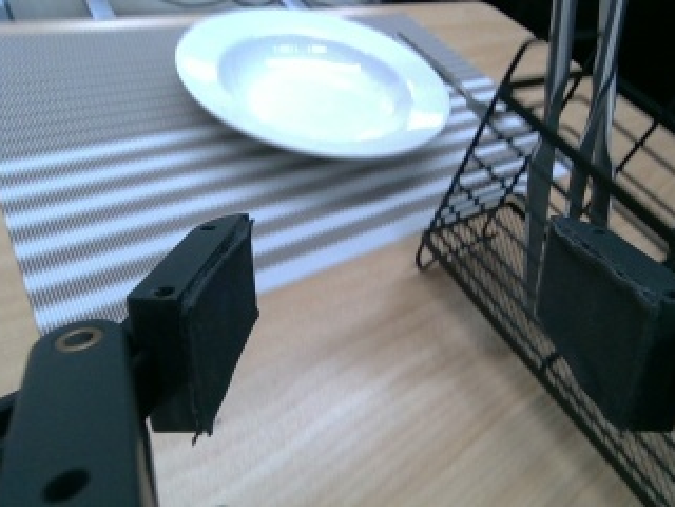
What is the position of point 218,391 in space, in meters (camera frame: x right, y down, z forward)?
(-0.022, 0.026, 0.087)

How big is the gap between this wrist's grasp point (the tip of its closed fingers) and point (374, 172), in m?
0.244

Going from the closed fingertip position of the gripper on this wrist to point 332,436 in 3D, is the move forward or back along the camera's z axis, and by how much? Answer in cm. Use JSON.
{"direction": "forward", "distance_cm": 10.5}

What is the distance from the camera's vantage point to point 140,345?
7.6 cm

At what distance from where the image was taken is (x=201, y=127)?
34.1 centimetres

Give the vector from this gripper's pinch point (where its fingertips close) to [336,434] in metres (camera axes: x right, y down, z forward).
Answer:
(-0.012, 0.089, 0.106)

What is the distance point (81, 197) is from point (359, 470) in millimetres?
220

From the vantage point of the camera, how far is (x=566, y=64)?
18.4cm

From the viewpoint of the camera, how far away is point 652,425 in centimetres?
7.4

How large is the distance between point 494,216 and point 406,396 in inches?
5.43

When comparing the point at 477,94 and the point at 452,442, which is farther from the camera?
the point at 477,94

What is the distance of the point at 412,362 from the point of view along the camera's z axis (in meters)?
0.244

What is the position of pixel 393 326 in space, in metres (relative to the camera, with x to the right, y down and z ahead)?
(0.032, 0.041, 0.257)

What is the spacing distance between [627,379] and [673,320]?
1.3cm

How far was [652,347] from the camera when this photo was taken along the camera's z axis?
69 mm

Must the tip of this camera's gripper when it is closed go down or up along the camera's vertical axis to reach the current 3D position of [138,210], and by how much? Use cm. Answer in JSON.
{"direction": "up", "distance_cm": 2.1}

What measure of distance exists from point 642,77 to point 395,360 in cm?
86.8

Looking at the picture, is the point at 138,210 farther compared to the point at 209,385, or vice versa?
the point at 138,210

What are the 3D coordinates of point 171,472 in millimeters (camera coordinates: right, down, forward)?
(-68, 90, 193)

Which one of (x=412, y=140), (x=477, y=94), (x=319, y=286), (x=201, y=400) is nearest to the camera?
(x=201, y=400)

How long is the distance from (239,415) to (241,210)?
0.432 feet

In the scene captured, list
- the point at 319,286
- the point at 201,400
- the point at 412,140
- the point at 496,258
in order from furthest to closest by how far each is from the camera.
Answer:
the point at 412,140 → the point at 496,258 → the point at 319,286 → the point at 201,400

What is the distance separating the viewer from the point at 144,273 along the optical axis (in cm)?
25.2

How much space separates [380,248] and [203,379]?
221mm

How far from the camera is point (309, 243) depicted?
0.939 feet

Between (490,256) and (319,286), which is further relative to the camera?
(490,256)

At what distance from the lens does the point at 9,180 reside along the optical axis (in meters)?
0.278
